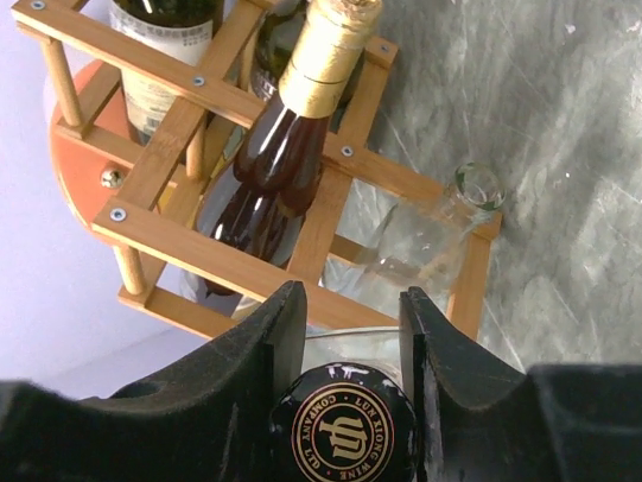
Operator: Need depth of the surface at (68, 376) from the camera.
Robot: Approximately 1.045 meters.
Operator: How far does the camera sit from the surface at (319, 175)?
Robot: The surface at (319, 175) sits about 0.332 meters away.
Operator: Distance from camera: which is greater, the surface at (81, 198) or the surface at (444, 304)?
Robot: I'd go with the surface at (81, 198).
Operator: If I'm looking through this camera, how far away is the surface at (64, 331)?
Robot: 0.982 meters.
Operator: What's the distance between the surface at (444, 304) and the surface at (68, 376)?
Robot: Estimated: 0.941 meters.
